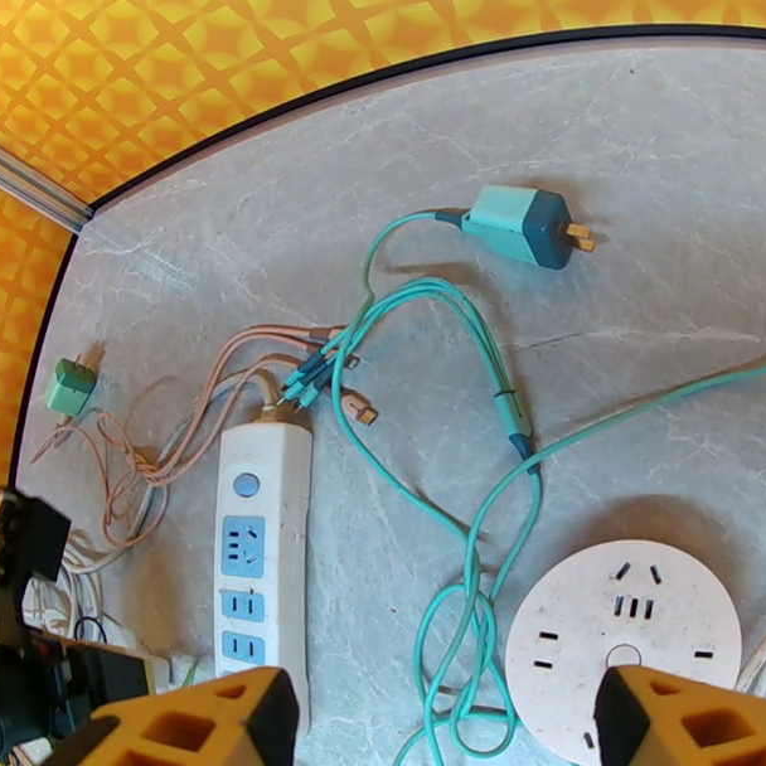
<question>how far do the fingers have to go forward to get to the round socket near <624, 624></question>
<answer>It's 0.07m.</answer>
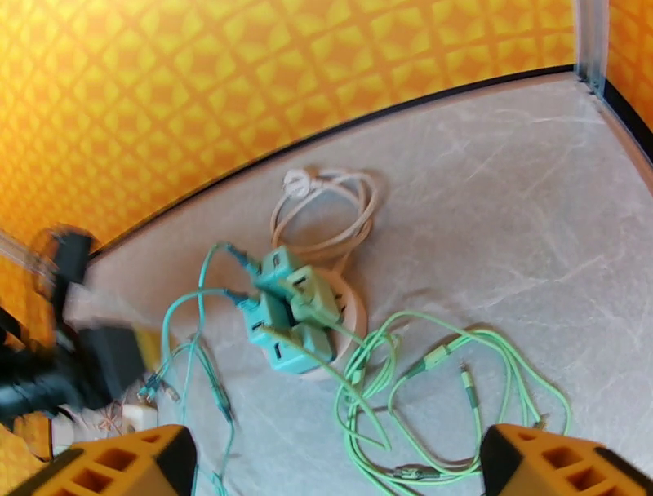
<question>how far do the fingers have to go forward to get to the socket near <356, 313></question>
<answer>It's 0.19m.</answer>
